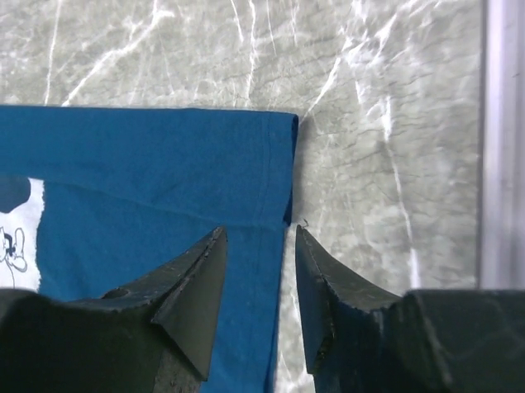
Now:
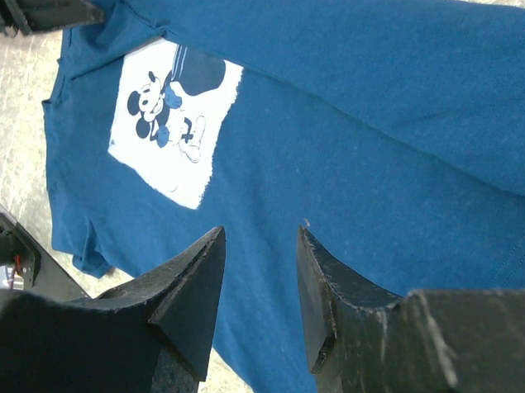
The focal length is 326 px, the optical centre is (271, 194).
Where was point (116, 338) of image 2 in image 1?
on the gripper
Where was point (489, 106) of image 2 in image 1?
[202, 171]
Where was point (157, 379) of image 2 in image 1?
on the gripper
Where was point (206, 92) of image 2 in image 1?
[17, 207]
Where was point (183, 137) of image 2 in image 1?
[7, 251]
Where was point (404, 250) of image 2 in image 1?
hidden
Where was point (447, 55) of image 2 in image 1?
[170, 144]
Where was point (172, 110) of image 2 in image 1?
out of view
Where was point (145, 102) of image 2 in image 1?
out of view
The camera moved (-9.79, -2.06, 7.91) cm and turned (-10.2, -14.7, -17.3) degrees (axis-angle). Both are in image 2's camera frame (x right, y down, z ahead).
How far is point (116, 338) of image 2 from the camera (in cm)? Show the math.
In image 1: it moves with the camera, so can't triangulate
Estimated depth ≈ 5.2 cm
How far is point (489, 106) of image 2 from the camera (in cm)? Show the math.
In image 1: (202, 171)
Lens distortion: small
Corrected for the turn = (202, 171) rotated by (10.2, 14.7, 17.3) degrees = (304, 105)
Shift in x = 304 − 489 = -185 px
Pixels from centre = 304 − 271 = 33 px
Depth = (focal length × move right − pixels from centre × move ahead) / shift = (326 × (-9.79) − 33 × 7.91) / (-185) = (-3191.54 − 261.03) / (-185) = -3452.57 / (-185) = 18.7 cm
